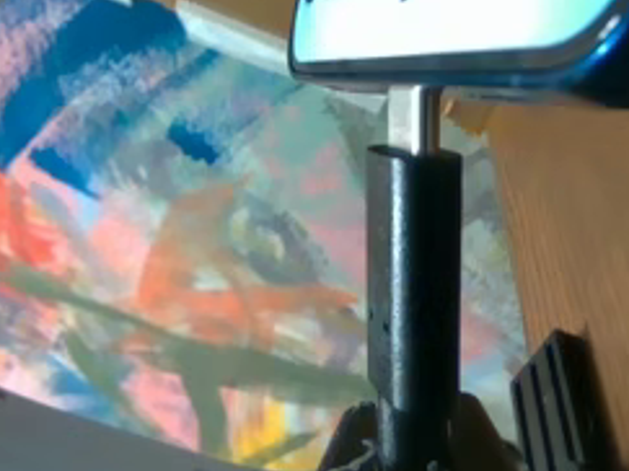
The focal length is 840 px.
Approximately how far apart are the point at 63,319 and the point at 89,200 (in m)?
0.195

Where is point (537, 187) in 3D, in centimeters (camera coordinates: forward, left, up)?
(68.9, -18.7, 4.0)

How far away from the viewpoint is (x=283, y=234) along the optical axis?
0.959 meters

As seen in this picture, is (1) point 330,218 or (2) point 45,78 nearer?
(2) point 45,78

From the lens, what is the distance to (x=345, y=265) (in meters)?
0.983

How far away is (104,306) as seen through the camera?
41.56 inches

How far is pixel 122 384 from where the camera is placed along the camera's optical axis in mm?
1140

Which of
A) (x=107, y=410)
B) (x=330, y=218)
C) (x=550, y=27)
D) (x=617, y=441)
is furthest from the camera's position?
(x=107, y=410)

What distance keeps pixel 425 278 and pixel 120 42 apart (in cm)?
79.8

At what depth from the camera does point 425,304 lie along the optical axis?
81 millimetres

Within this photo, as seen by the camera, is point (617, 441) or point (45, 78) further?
point (45, 78)

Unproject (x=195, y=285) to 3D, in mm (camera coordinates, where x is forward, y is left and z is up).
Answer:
(1021, 137, -57)

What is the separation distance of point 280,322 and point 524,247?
0.439 metres

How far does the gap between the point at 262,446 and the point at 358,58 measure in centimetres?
116.5

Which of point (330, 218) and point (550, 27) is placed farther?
point (330, 218)

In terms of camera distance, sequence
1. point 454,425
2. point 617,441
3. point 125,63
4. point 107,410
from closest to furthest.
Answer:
point 454,425, point 617,441, point 125,63, point 107,410

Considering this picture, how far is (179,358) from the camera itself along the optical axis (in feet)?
3.615

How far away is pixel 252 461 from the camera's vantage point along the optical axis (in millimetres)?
1224

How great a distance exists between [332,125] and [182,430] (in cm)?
53.6

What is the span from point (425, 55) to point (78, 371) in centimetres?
112.7

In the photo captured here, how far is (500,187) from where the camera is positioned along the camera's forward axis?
762 millimetres

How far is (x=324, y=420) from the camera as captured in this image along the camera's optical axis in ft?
3.790

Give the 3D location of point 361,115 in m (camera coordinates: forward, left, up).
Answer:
(0.856, -0.049, 0.124)
